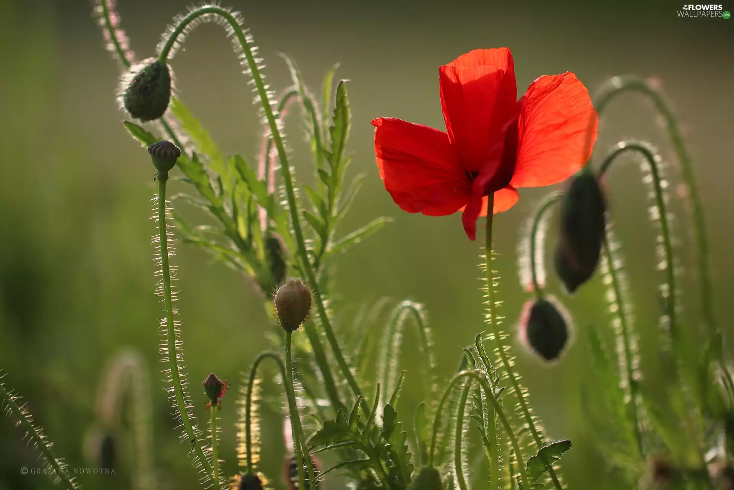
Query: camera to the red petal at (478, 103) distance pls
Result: Seen from the camera, the red petal at (478, 103) lies at a depth of 33.0 cm.
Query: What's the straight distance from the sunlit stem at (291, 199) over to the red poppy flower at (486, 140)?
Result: The estimated distance from the red poppy flower at (486, 140) to the sunlit stem at (291, 199) is 6.7 cm.
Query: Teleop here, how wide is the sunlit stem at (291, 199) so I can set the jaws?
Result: The sunlit stem at (291, 199) has a width of 0.3 cm.
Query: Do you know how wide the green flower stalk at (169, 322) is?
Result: The width of the green flower stalk at (169, 322) is 0.3 cm.
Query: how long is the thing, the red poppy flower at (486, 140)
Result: The maximum extent of the red poppy flower at (486, 140) is roughly 6.7 cm.
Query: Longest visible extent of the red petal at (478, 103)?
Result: Physically, the red petal at (478, 103) is about 3.7 cm in length.
